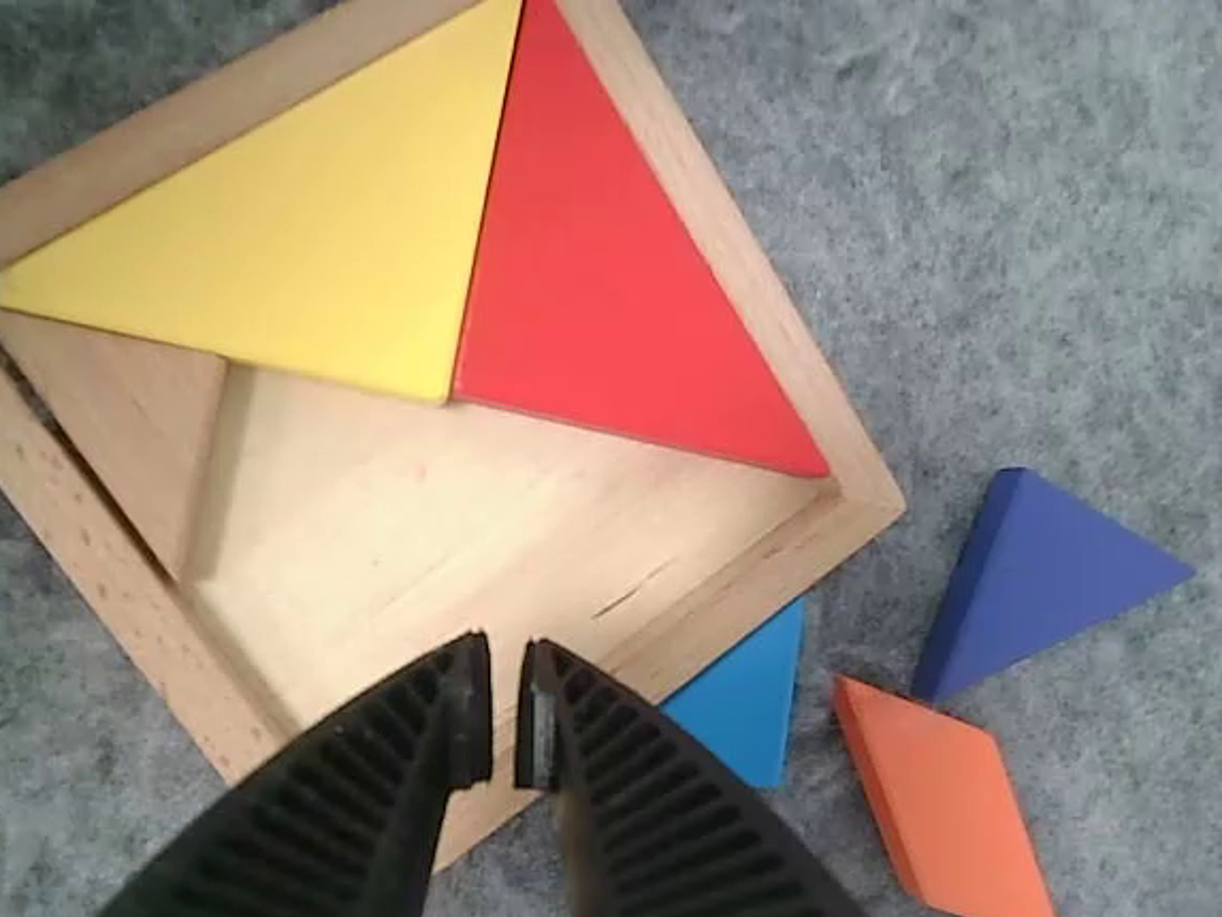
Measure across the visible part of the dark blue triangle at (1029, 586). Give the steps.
Real span ≈ 3.1 cm
Opposite edges: (985, 494), (1057, 642)
Apparent span = √((1057 − 985)² + (642 − 494)²) = 165 px
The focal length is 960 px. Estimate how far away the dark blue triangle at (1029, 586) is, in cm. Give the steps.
Distance from the camera = focal length × real span ÷ apparent span = 960 × 3.1 ÷ 165 = 18.0 cm
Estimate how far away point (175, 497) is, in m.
0.148
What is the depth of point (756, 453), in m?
0.167
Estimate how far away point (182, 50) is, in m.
0.152
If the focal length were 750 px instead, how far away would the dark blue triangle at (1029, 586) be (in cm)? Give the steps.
Distance from the camera = focal length × real span ÷ apparent span = 750 × 3.1 ÷ 165 = 14.1 cm
